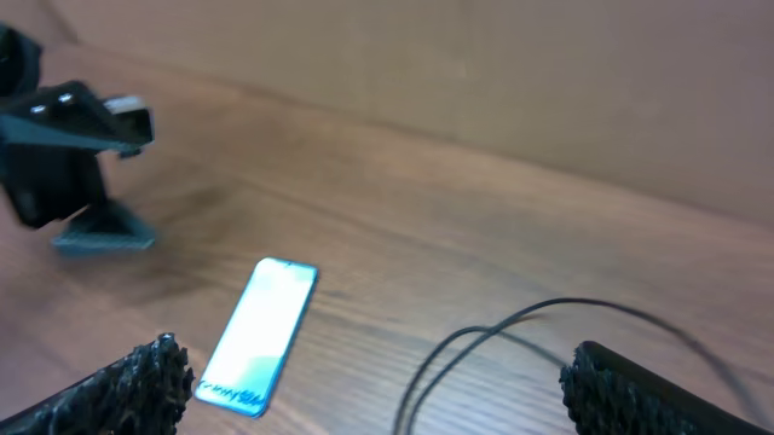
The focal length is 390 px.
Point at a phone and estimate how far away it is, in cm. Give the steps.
Location: (240, 376)
Endpoints: (227, 408), (286, 261)
Apparent size = sqrt((286 - 227)^2 + (408 - 261)^2) = 158 px
Physical size: about 15.9 cm
Depth = focal length * physical size / apparent size = 390 * 15.9 / 158 = 39.2 cm
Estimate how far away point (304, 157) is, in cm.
55.2
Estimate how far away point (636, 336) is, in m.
0.37
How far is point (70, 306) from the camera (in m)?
0.46
